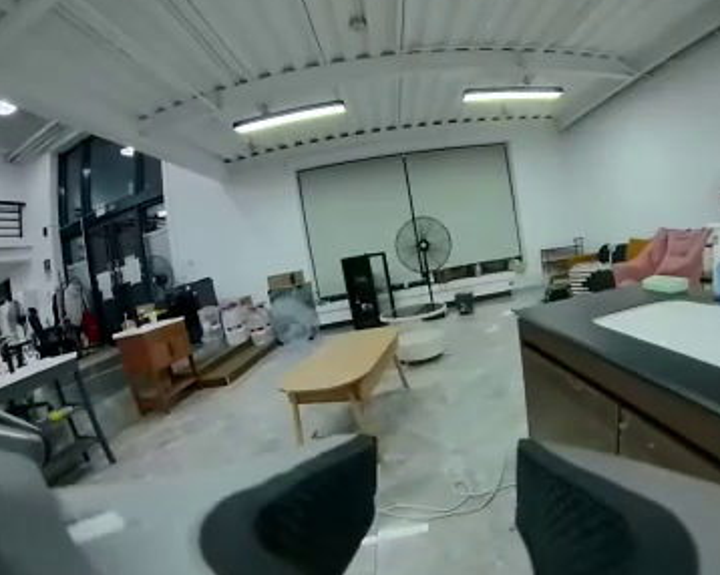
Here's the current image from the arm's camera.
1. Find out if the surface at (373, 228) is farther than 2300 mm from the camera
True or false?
true
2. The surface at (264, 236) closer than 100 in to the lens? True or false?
false
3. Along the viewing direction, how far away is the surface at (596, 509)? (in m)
~0.047 m
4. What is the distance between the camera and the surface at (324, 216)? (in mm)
~4912 mm
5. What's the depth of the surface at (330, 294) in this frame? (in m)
~5.044 m
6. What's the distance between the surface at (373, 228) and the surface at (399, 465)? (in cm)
~394.3 cm
